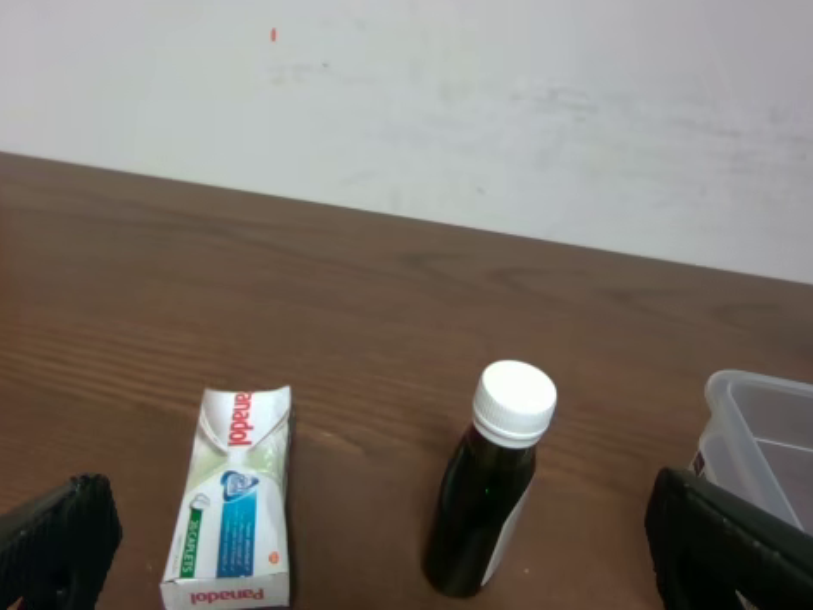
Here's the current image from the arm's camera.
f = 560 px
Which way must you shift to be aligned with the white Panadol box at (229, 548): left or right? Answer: left
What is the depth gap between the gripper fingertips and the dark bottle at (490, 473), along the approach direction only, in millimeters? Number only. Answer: 98
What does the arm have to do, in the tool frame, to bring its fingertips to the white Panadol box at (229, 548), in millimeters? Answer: 58 left / 123 down / 93 forward
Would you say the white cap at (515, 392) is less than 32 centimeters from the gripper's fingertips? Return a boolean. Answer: true
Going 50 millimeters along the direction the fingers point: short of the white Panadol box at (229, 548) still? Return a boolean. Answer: true
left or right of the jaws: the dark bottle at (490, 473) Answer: right
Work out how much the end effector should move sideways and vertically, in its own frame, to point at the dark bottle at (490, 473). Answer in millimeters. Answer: 48 right / 85 down
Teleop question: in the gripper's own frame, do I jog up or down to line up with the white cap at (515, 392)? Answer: down
